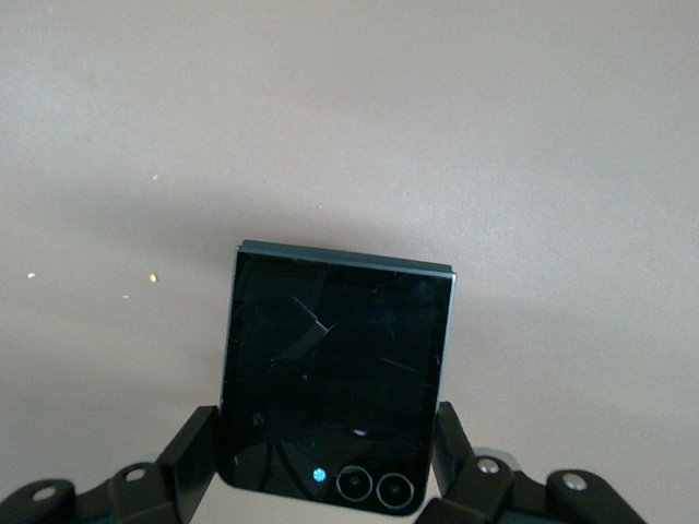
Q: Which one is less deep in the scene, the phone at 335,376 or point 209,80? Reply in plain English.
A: Checking the phone at 335,376 against point 209,80, the one with less depth is the phone at 335,376.
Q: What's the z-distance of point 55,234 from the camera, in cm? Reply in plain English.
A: Point 55,234 sits 26.8 centimetres from the camera.
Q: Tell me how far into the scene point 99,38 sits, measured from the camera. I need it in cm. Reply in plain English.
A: The z-distance from the camera to point 99,38 is 25.5 centimetres.
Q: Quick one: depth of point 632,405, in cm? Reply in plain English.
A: The camera is separated from point 632,405 by 25.5 centimetres.
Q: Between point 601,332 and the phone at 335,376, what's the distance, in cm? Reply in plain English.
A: A straight line from point 601,332 to the phone at 335,376 would be 19.4 centimetres long.
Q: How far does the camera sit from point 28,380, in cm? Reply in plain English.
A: Along the camera's viewing axis, point 28,380 is 27.7 centimetres out.
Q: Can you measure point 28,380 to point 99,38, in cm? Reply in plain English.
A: The actual distance between point 28,380 and point 99,38 is close to 22.4 centimetres.
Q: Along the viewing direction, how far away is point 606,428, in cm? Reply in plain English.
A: In this image, the depth of point 606,428 is roughly 25.7 centimetres.
